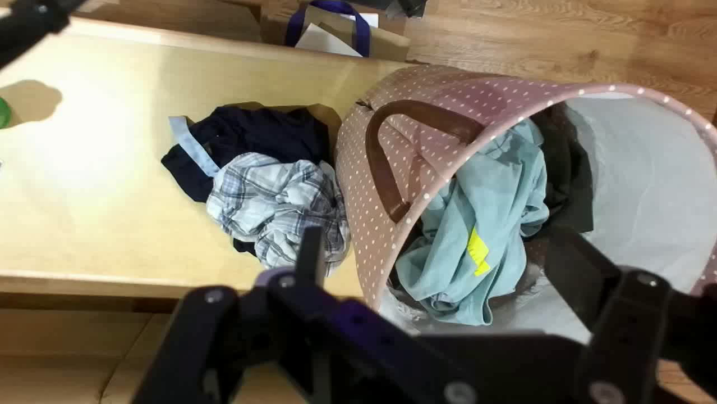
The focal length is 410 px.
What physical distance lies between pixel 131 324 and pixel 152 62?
81.0 cm

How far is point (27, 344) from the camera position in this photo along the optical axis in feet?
3.54

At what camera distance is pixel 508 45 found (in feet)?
4.04

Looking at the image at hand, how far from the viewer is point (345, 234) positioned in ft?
2.27

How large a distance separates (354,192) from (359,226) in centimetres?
7.1

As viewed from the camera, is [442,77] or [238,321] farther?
[442,77]

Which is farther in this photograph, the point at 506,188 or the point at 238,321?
the point at 506,188

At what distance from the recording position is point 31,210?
2.584 feet

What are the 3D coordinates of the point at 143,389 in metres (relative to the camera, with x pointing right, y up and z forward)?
(-0.041, -0.036, 0.079)

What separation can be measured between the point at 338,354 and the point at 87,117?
0.83 metres

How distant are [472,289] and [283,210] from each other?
0.35 meters

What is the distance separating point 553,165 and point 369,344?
579 millimetres

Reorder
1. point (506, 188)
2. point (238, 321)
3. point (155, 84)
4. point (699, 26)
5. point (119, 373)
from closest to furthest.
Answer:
point (238, 321)
point (506, 188)
point (155, 84)
point (119, 373)
point (699, 26)

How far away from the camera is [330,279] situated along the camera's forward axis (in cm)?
89.9

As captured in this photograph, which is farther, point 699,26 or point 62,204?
point 699,26

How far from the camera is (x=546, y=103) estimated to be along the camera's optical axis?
1.121ft

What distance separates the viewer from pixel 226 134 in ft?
2.44

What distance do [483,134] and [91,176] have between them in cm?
74.7

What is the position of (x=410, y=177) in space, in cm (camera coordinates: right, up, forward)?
(5.1, 2.3, 39.9)

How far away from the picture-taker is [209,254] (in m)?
0.85

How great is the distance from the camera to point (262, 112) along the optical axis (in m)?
0.74

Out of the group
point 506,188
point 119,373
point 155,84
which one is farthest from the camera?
point 119,373

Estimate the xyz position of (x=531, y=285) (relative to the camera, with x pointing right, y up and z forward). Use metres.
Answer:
(0.265, -0.129, 0.631)
